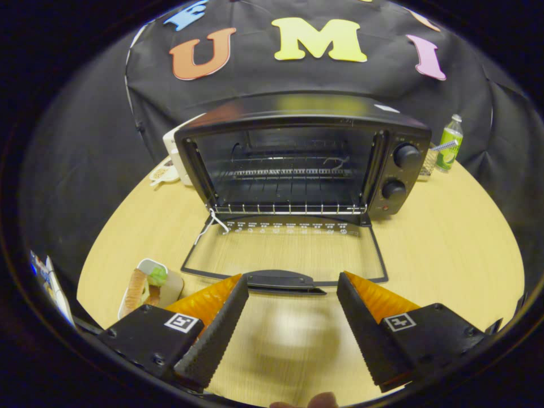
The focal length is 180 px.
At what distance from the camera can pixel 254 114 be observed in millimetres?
186

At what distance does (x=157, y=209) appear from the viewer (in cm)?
39.6

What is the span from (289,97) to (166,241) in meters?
0.386

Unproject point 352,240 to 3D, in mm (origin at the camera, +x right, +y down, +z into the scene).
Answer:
(125, 66, 263)

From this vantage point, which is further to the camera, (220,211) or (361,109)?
(220,211)

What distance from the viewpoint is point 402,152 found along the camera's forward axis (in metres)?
0.167

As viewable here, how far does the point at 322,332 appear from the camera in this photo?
153 mm

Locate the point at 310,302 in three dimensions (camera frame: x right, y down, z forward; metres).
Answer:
(0.044, 0.140, 0.191)

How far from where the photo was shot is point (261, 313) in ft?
0.613

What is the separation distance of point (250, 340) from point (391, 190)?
0.944ft

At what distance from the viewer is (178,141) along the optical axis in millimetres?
203

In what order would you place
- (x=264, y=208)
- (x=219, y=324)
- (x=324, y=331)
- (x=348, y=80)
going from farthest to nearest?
1. (x=348, y=80)
2. (x=264, y=208)
3. (x=324, y=331)
4. (x=219, y=324)

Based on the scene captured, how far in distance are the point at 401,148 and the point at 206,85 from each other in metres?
0.734

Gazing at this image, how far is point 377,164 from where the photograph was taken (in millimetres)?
197

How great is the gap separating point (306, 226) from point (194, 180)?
200mm

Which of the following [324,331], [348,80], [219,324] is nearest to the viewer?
[219,324]

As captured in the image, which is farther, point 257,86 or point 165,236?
point 257,86

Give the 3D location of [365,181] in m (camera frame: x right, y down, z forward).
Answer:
(0.127, -0.036, 0.226)

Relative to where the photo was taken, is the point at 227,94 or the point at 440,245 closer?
the point at 440,245

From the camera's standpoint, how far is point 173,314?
6.9 centimetres

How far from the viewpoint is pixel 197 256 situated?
267 millimetres

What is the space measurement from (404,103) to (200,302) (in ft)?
2.842

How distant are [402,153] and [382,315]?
0.644 feet
